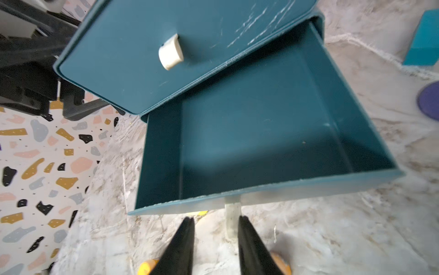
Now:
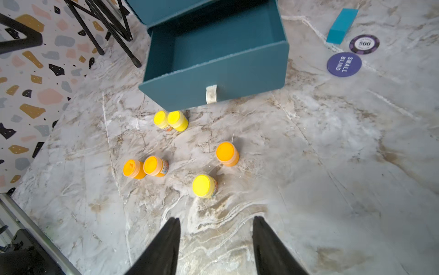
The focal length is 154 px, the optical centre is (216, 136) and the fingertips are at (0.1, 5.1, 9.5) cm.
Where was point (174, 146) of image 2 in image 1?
[195, 237]
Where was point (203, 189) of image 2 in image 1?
out of view
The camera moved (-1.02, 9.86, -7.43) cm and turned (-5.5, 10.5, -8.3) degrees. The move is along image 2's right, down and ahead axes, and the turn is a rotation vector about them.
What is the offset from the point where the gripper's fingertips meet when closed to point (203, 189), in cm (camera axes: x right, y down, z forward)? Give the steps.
Same point in image 1: out of view, so can't triangulate
Depth ~ 23.7 cm
Right of the camera ~ -1.9 cm
Down from the camera ~ 7.6 cm
From the fingertips = (right, down, depth) - fingertips = (-1.9, 7.6, 23.7) - (0.1, 5.1, 9.5) = (-2.0, 2.5, 14.2) cm
Between the fingers? no
